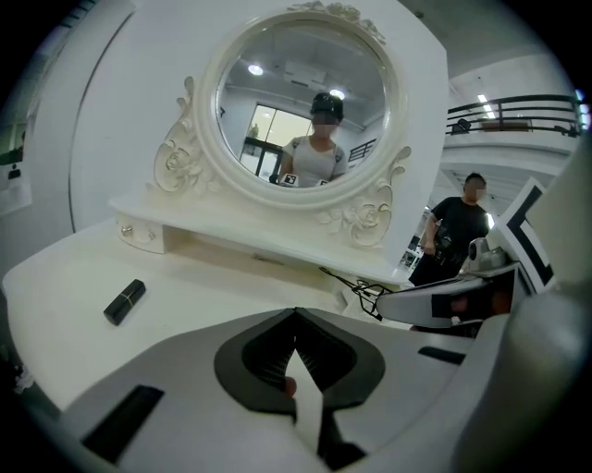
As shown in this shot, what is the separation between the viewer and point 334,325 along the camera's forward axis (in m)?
0.075

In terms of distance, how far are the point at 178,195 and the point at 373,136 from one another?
0.518 metres

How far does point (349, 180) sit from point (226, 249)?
346mm

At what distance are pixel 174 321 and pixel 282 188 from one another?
0.307 metres

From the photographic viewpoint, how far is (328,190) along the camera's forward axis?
0.999 feet

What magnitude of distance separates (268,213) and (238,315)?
0.226 meters

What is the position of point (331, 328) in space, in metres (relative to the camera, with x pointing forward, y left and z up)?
(0.071, -0.022, -0.052)

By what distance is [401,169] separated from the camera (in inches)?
11.66

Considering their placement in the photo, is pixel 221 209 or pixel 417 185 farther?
pixel 417 185

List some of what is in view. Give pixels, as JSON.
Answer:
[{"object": "mirror", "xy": [277, 139]}]

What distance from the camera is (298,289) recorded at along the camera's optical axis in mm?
290

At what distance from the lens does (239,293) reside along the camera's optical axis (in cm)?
22.6

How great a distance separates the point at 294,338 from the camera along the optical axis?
0.096 metres

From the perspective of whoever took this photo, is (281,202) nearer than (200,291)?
No

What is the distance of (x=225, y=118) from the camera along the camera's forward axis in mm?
267

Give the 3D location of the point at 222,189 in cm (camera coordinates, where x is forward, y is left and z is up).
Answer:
(29.8, 16.8, 11.4)

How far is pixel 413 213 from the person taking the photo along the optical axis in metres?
0.394

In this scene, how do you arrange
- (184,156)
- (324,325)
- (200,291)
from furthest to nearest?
(184,156)
(200,291)
(324,325)
